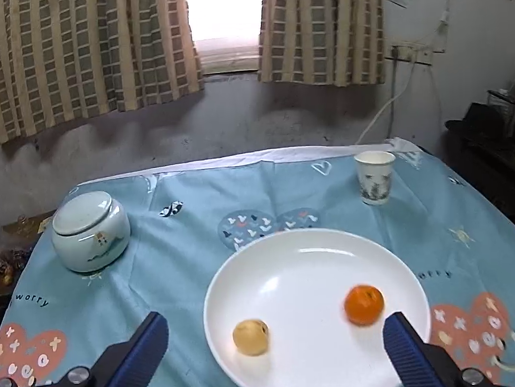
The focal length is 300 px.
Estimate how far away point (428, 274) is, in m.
0.379
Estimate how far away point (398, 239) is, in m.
0.437
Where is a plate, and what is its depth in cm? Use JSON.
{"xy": [314, 385], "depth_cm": 26.6}
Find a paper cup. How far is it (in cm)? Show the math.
Pixel: (374, 177)
Edges: (374, 150), (374, 205)
Span in pixels = 205 - 150 = 55 px
Physical span ≈ 9.7 cm
Distance = focal length × physical span / span in pixels = 300 × 9.7 / 55 = 52.9 cm
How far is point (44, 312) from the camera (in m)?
0.323
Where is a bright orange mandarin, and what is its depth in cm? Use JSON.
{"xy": [365, 305], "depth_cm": 30.4}
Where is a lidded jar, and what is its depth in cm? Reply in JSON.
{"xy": [90, 231], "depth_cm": 36.7}
